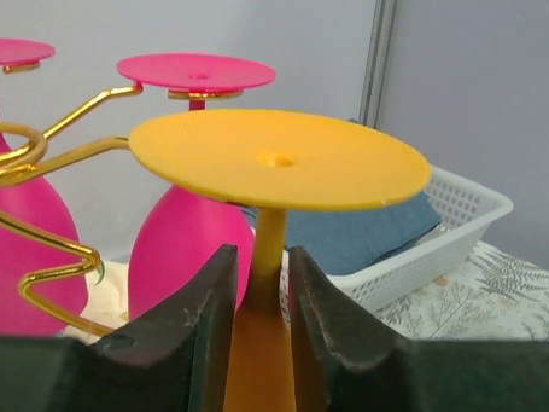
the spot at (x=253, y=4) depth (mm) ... 621
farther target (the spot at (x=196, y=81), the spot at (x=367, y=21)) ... spot at (x=367, y=21)
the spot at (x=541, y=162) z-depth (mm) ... 687
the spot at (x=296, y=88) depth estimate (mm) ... 735
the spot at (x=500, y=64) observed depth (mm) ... 694
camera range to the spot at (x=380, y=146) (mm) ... 130
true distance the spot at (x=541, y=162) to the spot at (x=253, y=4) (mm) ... 471
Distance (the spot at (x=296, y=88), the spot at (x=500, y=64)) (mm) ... 306
